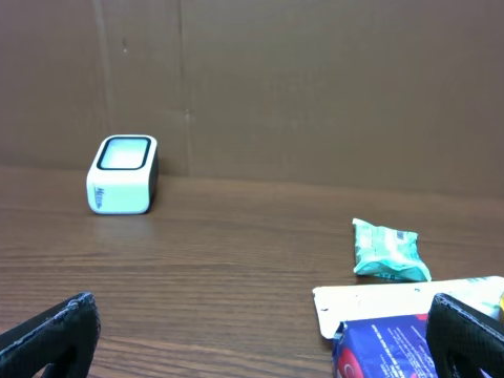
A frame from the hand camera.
**Question:** how far forward must the claw go to be level with the packet @ <385, 247>
Answer in centimetres. A rough figure will do.
**Answer:** 27

**Question:** Give me the side offset to the packet @ <385, 247>, measured from the fingertips. Answer in centimetres. A rough figure will do.
**Answer:** 15 right

